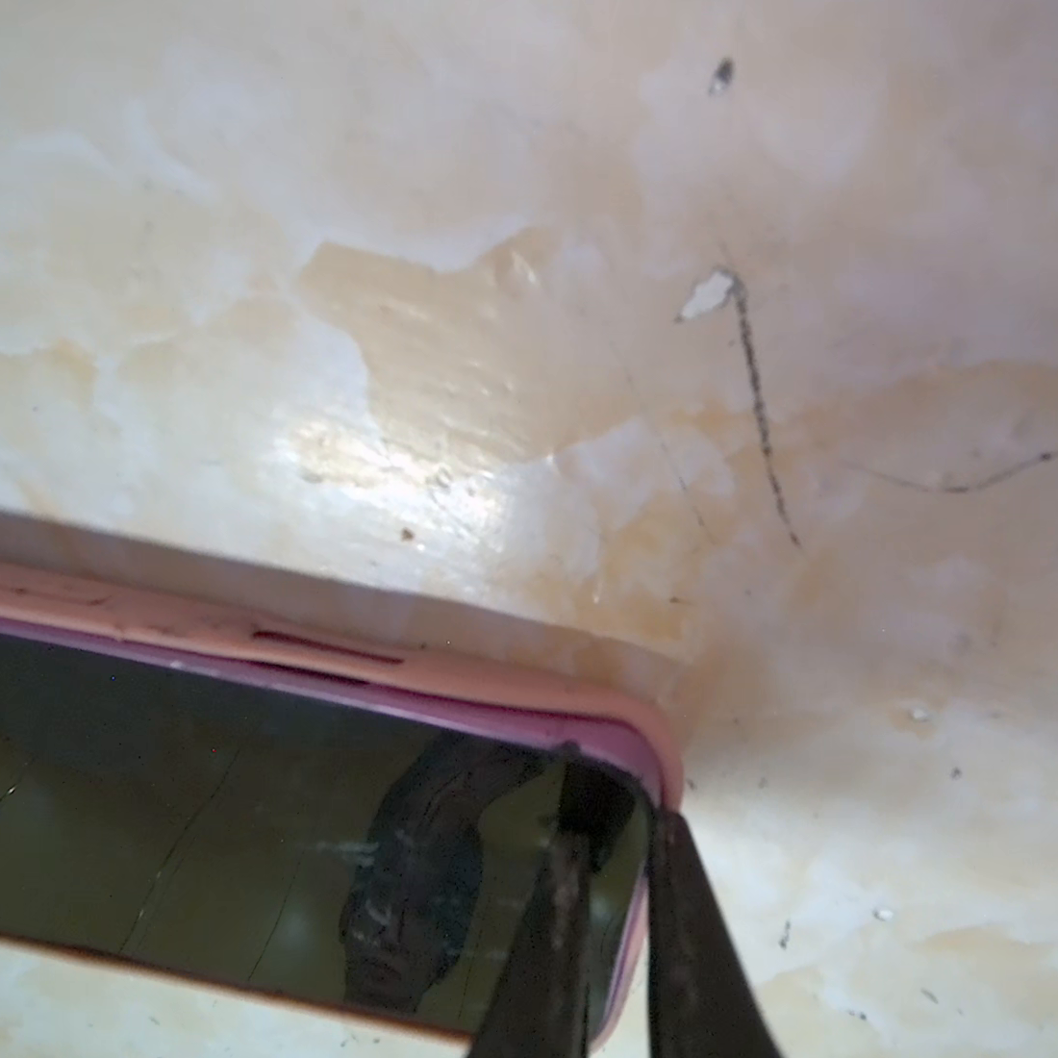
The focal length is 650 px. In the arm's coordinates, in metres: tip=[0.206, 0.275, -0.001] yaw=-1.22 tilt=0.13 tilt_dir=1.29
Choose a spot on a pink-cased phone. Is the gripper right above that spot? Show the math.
Pink-cased phone: at (520, 706)
Spot straight below the gripper: (604, 848)
Gap right in the picture ≈ -0.012 m
Gap up in the picture ≈ 0.020 m
Picture right, in the arm's axes = (cos(yaw), sin(yaw)) = (cos(-1.22), sin(-1.22)) = (0.344, -0.939)
Picture up, in the arm's axes = (-sin(yaw), cos(yaw)) = (0.939, 0.344)
Move = gap right * picture right + gap up * picture up = -0.012 * (0.344, -0.939) + 0.020 * (0.939, 0.344) = (0.015, 0.018) m
Target = tip + move = (0.206, 0.275) + (0.015, 0.018) = (0.221, 0.293) m
Length of the move = sqrt(0.015^2 + 0.018^2) = 0.023 m
Lined up (within 0.02 m)? 0.023 >= 0.02, so no
